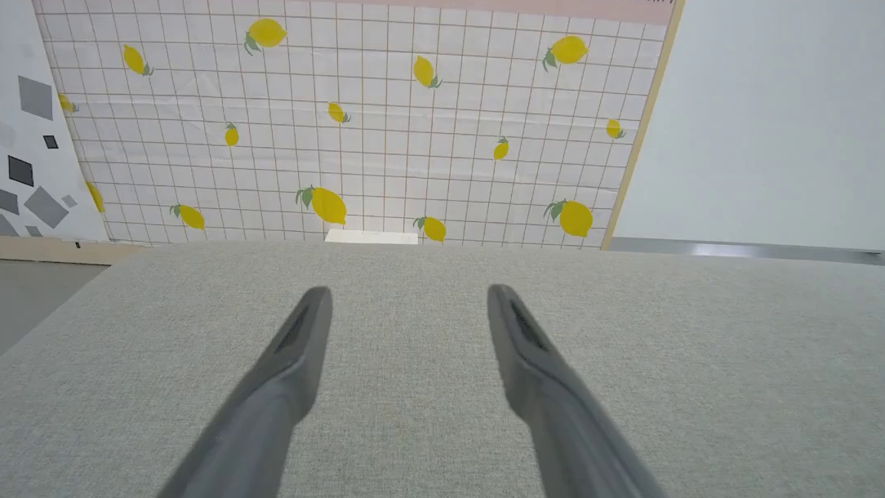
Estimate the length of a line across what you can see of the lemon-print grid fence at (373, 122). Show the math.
Real size ≈ 124.2 cm
Edge pixels: (68, 120), (637, 125)
Size in pixels = √((637 − 68)² + (125 − 120)²) = 569 px
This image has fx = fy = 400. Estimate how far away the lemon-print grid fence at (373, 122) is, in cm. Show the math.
Depth = focal length × real size / size in pixels = 400 × 124.2 / 569 = 87.3 cm
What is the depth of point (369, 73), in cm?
81.3
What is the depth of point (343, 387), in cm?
26.3
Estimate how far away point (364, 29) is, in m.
0.77
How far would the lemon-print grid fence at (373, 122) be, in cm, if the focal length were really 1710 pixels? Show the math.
Depth = focal length × real size / size in pixels = 1710 × 124.2 / 569 = 373.3 cm
